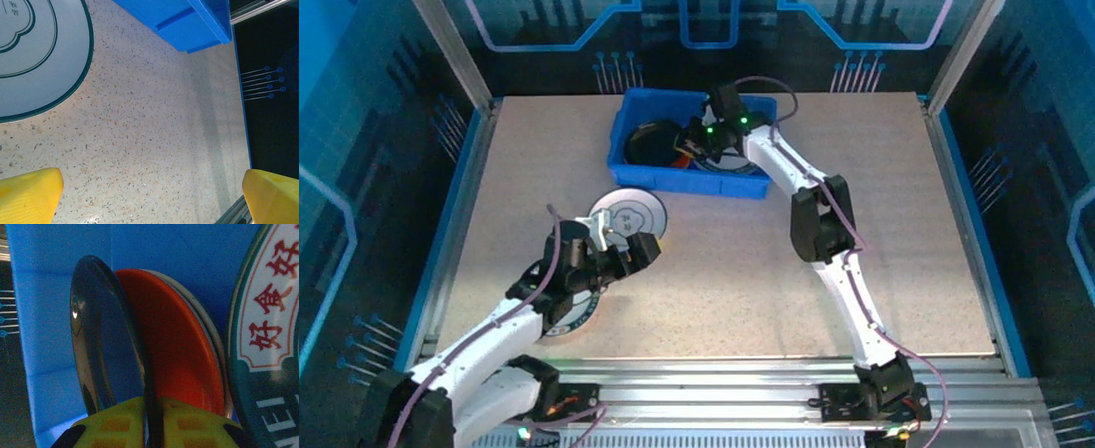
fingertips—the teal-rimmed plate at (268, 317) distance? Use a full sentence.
Measured at the fingertips, my distance to the teal-rimmed plate at (268, 317) is 6.8 cm.
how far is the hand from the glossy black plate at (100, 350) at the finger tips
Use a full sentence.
The Euclidean distance from the gripper fingertips to the glossy black plate at (100, 350) is 7.7 cm.
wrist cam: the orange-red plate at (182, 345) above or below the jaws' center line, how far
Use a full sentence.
The vertical component of the orange-red plate at (182, 345)'s offset from the gripper axis, in the wrist image, is 2.5 cm up.
